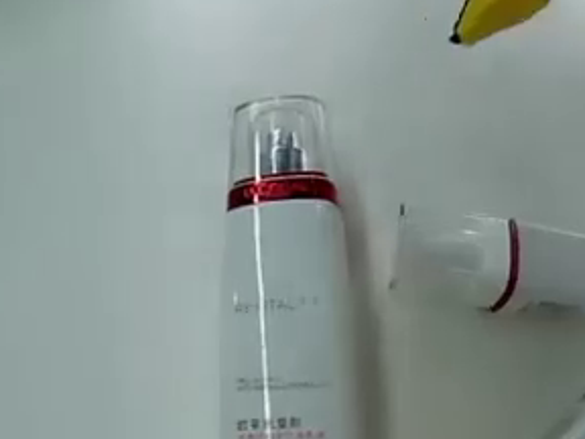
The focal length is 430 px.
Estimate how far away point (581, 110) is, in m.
0.181
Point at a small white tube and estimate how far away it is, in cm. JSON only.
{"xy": [488, 263], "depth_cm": 13.0}
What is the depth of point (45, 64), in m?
0.253
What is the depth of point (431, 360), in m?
0.146
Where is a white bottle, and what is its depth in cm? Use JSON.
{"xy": [289, 415], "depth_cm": 10.6}
